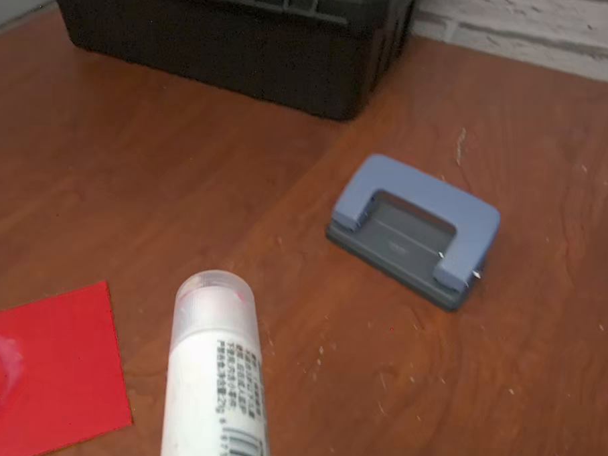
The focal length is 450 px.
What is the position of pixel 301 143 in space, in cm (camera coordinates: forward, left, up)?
(43.5, 0.7, 7.3)

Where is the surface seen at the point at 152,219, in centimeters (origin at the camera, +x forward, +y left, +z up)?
(35.3, 12.5, 0.7)

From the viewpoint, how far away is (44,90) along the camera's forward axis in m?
0.471

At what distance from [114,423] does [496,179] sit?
351mm

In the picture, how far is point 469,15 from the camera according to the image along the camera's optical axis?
1.910ft

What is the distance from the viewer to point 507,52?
582mm

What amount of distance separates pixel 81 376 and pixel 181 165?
0.204 meters

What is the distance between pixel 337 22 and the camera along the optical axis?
396 millimetres

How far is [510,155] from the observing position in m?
0.445

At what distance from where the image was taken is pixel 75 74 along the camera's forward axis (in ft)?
1.635

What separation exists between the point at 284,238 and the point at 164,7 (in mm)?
278

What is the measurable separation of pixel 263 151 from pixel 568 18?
354 millimetres

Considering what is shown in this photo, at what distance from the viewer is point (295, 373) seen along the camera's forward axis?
0.903 ft

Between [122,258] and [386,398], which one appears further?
[122,258]

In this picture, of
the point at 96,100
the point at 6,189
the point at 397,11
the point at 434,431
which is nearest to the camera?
the point at 434,431

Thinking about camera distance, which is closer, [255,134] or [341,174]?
[341,174]

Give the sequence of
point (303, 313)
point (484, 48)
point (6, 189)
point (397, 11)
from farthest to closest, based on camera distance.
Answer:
point (484, 48) → point (397, 11) → point (6, 189) → point (303, 313)

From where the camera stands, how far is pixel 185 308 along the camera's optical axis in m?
0.116

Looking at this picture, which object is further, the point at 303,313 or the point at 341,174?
the point at 341,174

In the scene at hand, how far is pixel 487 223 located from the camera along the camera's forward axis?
30.8cm

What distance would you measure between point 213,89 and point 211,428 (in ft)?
1.474

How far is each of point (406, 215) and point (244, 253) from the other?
0.118 metres

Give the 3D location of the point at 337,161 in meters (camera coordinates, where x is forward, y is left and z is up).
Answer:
(0.420, -0.026, 0.054)
